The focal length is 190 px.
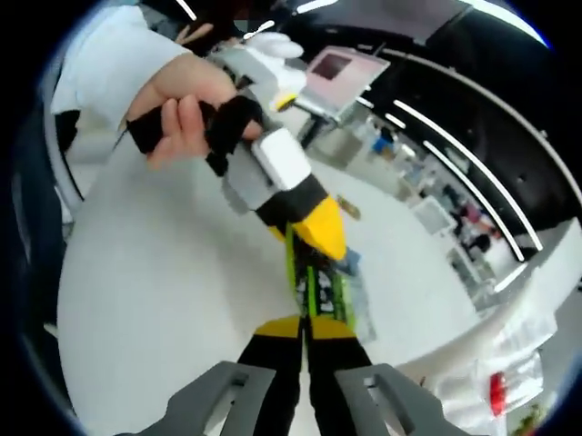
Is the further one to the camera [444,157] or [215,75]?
[444,157]

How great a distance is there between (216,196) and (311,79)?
2.032 feet

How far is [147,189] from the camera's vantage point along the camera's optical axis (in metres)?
0.157

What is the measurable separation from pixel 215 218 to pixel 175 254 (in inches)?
2.59

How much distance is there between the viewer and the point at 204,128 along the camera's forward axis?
10.4cm

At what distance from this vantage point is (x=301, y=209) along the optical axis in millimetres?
113

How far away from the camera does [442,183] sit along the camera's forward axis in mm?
3361

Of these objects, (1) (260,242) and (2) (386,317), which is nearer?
(1) (260,242)

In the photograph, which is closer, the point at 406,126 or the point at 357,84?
the point at 357,84

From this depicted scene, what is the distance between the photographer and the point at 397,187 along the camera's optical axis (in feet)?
7.668

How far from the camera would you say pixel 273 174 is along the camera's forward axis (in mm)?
99

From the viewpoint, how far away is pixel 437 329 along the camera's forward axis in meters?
0.288

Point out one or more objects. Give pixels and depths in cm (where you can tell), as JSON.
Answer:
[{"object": "clear blue-marked packet", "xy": [350, 262]}, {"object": "white table", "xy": [155, 300], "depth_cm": 10.3}]

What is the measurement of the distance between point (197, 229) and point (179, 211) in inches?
1.16

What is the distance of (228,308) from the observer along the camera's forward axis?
0.448ft

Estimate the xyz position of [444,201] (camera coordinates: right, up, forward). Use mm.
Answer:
(3110, 575, 3414)

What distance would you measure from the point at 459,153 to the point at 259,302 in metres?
4.700

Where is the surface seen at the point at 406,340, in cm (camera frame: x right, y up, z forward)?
(15.1, -16.6, 21.9)
